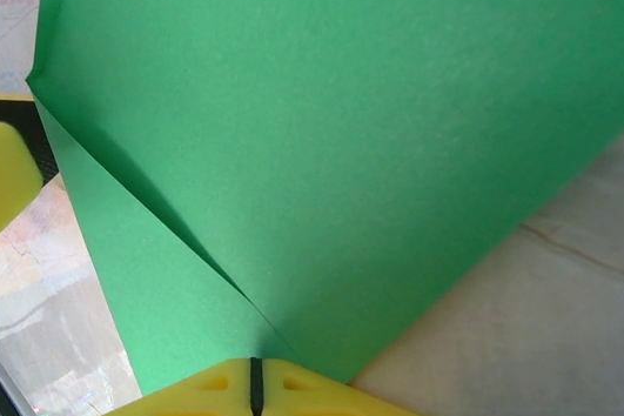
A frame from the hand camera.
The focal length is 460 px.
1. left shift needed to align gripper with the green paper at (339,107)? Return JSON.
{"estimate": false}
